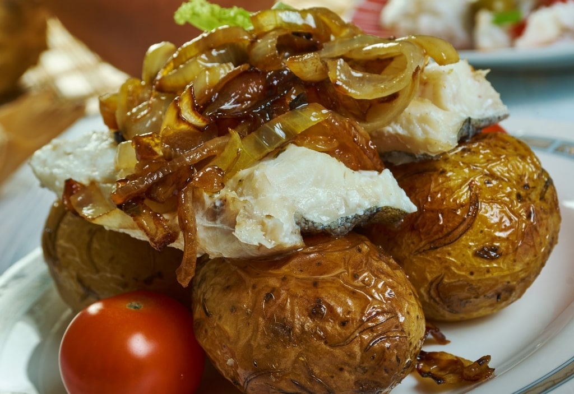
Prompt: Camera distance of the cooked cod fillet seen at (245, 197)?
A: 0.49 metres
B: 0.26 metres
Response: B: 0.26 metres

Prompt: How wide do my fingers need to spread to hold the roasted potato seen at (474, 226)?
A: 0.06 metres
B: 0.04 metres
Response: A: 0.06 metres

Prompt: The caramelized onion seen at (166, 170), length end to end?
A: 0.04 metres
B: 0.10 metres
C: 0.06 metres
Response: A: 0.04 metres

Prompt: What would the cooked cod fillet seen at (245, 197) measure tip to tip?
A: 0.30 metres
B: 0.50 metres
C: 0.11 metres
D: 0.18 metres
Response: C: 0.11 metres

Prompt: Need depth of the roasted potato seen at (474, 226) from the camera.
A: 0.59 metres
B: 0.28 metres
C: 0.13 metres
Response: B: 0.28 metres

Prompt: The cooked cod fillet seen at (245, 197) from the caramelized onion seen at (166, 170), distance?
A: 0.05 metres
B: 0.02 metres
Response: B: 0.02 metres

